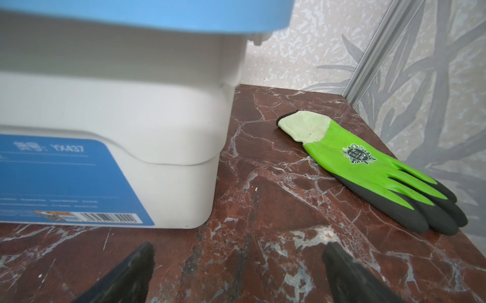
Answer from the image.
Is the green glove at <368, 168> right of the gripper or left of it? Tell me briefly.
=> Right, no doubt.
how far ahead along the gripper direction is the green glove at <368, 168>
Tell me briefly.
=> That'd be 13.4 centimetres.
